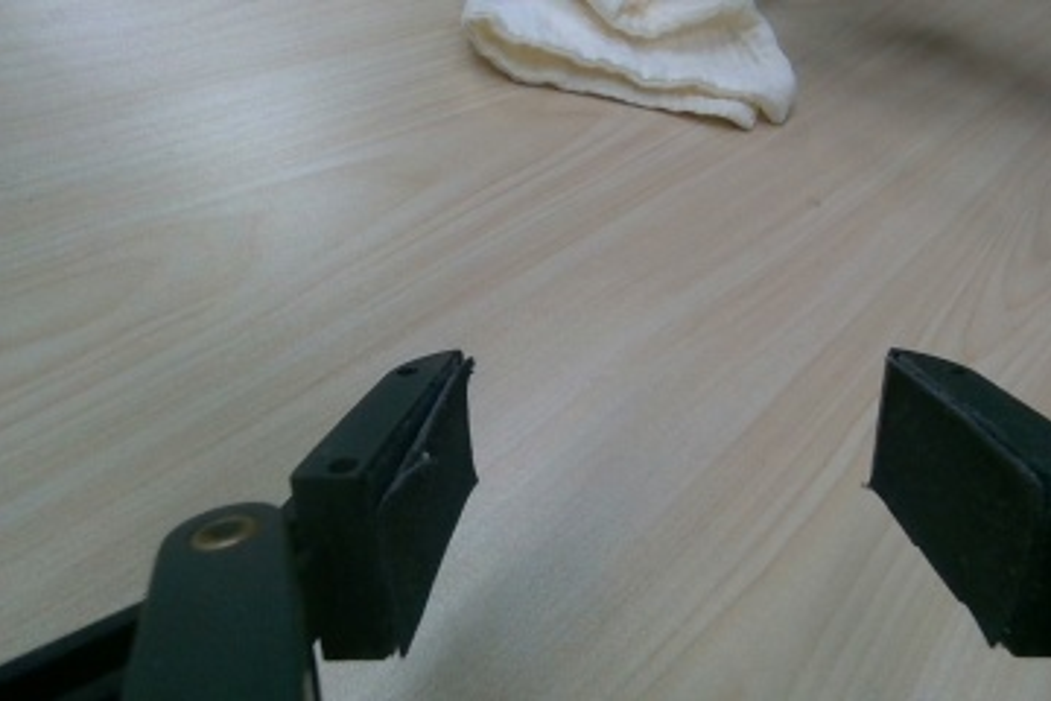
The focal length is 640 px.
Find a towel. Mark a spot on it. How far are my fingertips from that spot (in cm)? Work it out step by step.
Where the fingertips would meet: pixel (667, 392), depth ≈ 11.4 cm
Towel: pixel (667, 54), depth ≈ 29.5 cm
Ahead = object depth − fingertip depth = 29.5 − 11.4 = 18.1 cm
Right of the fingertips ≈ 1.5 cm
Down from the fingertips ≈ -14.6 cm
Straight-line distance = √(ahead² + right² + down²) = √(18.1² + 1.5² + (-14.6)²) = 23.3 cm
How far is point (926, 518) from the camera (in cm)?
8.7
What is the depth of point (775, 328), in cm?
20.8
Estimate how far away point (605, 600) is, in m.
0.146
